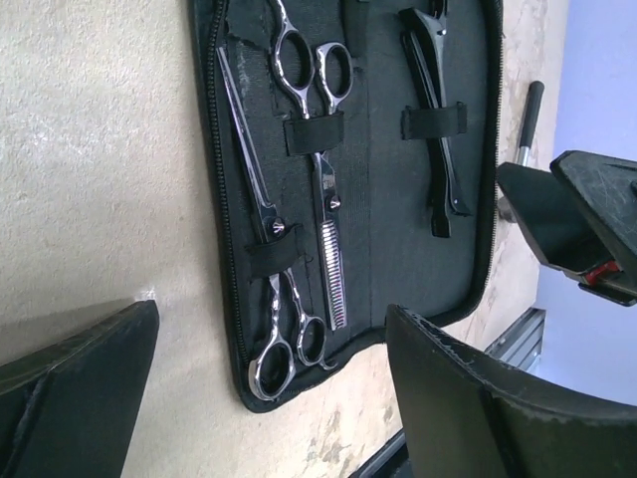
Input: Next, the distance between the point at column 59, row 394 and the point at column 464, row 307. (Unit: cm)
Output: Approximately 24.9 cm
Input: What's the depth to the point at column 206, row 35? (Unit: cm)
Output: Approximately 15.0 cm
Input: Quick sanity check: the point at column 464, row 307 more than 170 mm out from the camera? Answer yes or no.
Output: Yes
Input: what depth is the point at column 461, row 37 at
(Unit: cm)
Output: Approximately 23.8 cm
